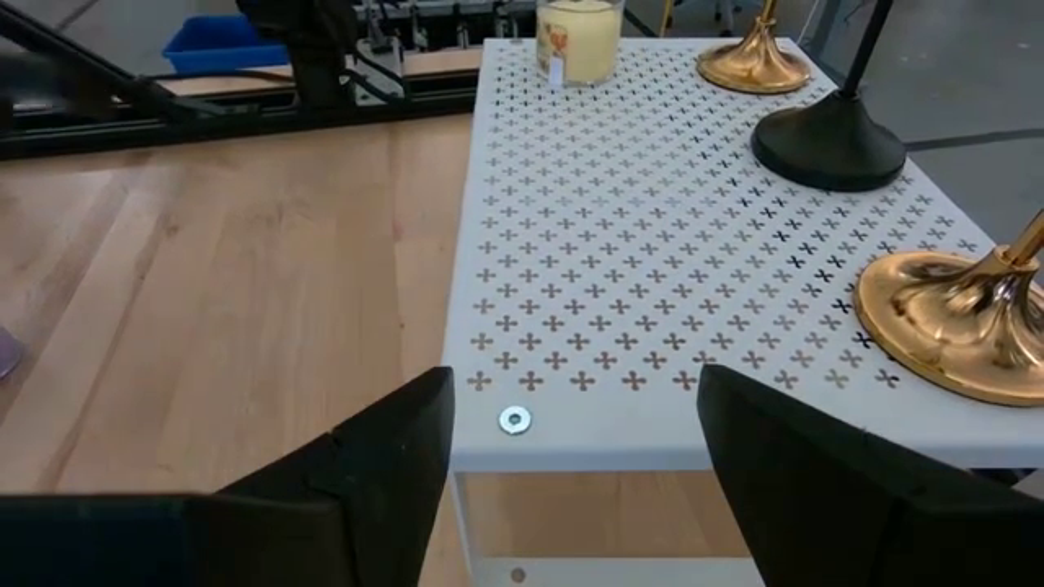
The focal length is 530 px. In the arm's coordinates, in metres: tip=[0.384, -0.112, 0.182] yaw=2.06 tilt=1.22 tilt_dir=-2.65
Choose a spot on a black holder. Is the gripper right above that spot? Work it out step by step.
Black holder: at (821, 144)
Going straight down, the gripper lands at: (568, 493)
Offset right in the image ≈ 0.124 m
Offset up in the image ≈ 0.156 m
Image right, in the arm's axes = (cos(yaw), sin(yaw)) = (cos(2.06), sin(2.06)) = (-0.470, 0.883)
Image up, in the arm's axes = (-sin(yaw), cos(yaw)) = (-0.883, -0.470)
Move = offset right × image right + offset up × image up = 0.124 × (-0.470, 0.883) + 0.156 × (-0.883, -0.470) = (-0.196, 0.036) m
Goal = tip + move = (0.384, -0.112) + (-0.196, 0.036) = (0.188, -0.076) m
Distance to move = √((-0.196)² + 0.036²) = 0.199 m
Lined up (within 0.02 m)? 0.199 ≥ 0.02, so no
